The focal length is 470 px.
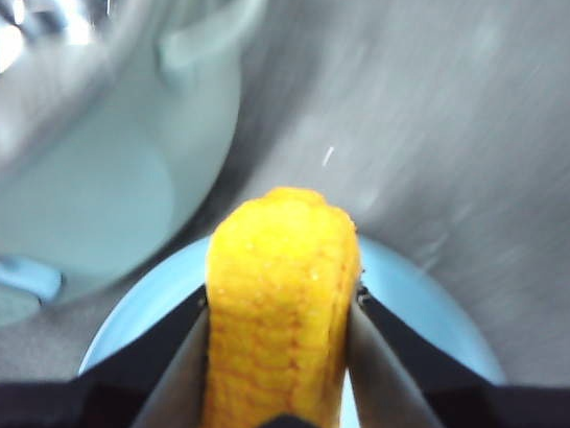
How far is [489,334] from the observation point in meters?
0.234

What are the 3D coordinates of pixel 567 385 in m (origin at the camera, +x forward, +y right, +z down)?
(0.223, 0.131, 0.080)

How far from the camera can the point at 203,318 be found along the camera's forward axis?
0.355ft

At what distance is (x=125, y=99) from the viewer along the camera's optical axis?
0.534ft

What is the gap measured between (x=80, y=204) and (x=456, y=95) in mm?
213

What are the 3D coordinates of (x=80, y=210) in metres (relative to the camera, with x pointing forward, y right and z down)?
(0.178, -0.077, -0.001)

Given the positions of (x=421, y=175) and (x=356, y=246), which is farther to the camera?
(x=421, y=175)

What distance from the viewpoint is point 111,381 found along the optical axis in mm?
79

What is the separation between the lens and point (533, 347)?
23.0 centimetres

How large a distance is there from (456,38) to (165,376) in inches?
10.84

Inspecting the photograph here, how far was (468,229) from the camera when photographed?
251mm

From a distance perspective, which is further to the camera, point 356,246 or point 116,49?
point 116,49

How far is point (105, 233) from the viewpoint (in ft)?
0.653

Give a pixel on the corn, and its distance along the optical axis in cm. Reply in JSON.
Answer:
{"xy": [281, 311], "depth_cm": 10.2}

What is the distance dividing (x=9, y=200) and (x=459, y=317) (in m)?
0.189

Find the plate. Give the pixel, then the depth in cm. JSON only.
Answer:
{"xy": [418, 305], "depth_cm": 22.9}

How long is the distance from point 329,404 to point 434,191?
0.585ft

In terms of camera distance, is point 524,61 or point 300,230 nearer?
point 300,230

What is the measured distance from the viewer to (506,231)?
0.815 feet
